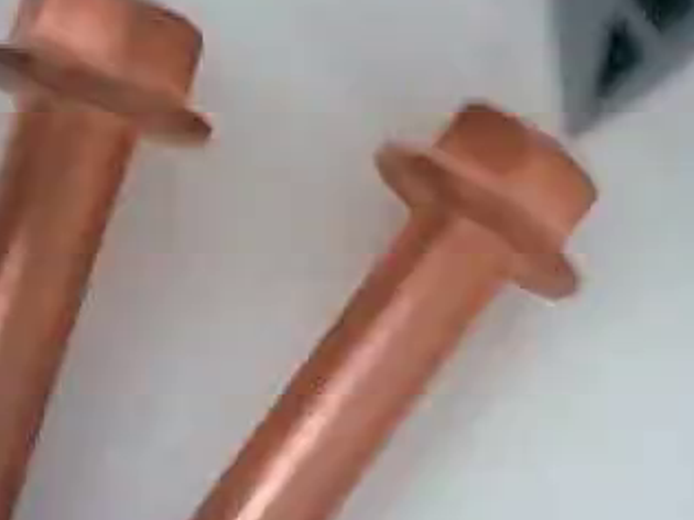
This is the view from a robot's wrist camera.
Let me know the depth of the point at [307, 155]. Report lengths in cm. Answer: 17.5 centimetres
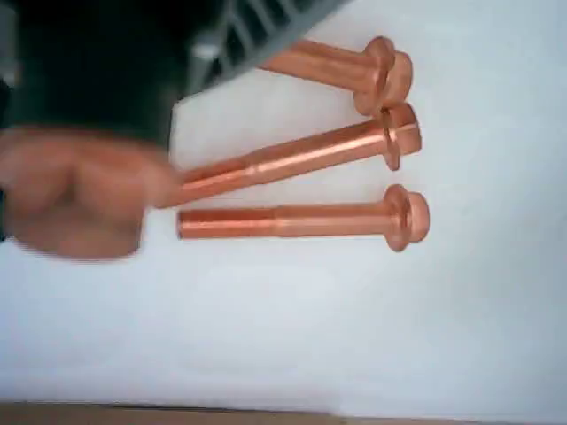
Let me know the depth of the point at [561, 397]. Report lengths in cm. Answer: 17.0 centimetres
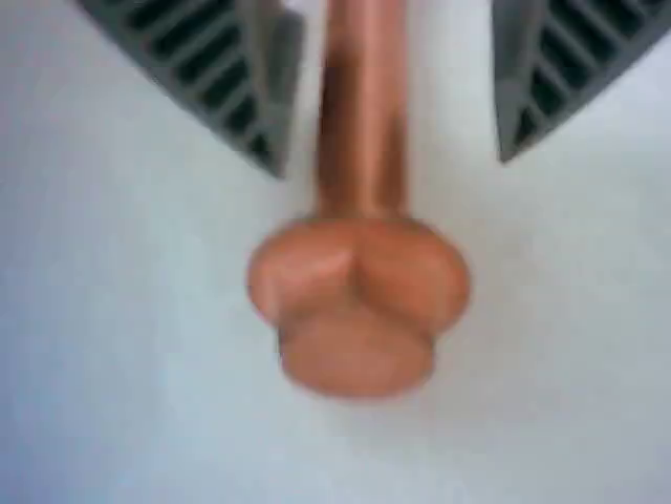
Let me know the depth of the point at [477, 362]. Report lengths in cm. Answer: 14.6 centimetres
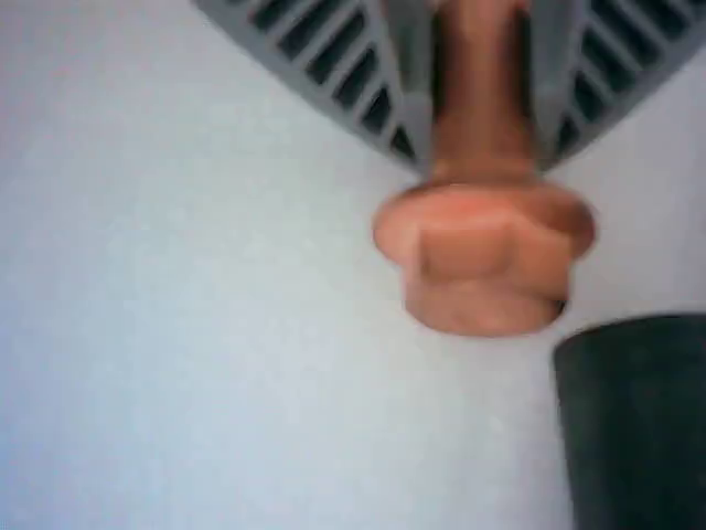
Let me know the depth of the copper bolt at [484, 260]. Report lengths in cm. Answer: 7.1 centimetres
